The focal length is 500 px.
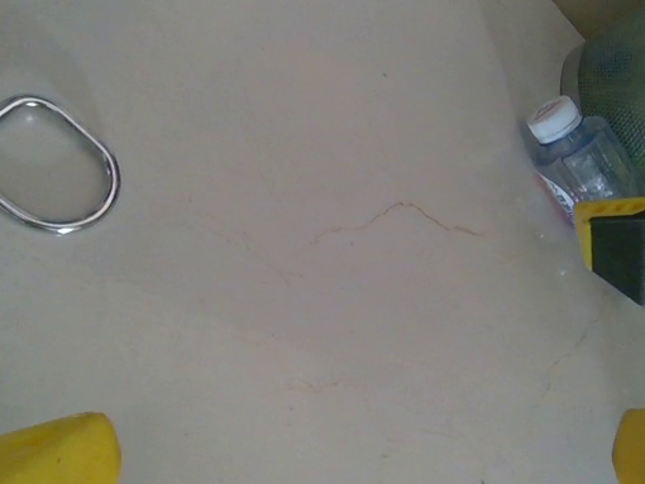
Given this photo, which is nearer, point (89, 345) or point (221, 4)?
point (89, 345)

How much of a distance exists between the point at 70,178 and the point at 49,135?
1.6cm

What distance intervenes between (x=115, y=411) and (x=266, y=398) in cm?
5.6

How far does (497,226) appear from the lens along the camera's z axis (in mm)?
315

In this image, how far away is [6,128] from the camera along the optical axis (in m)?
0.170

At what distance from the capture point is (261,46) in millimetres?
240

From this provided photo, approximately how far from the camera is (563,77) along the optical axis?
1.375 ft

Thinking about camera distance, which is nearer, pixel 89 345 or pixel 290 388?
pixel 89 345

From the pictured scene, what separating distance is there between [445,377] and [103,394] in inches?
6.54

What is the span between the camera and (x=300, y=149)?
239mm

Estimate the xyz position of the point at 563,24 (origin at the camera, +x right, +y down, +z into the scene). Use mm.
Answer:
(226, -204, 452)

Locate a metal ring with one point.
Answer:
(39,164)

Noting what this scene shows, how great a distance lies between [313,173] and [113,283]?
10.4 centimetres

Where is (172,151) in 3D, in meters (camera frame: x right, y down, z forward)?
(-0.059, -0.036, 0.202)

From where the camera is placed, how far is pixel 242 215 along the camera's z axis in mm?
213

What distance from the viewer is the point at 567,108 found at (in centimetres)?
32.3

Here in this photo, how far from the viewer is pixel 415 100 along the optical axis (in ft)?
0.976

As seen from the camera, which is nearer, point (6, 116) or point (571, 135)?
point (6, 116)
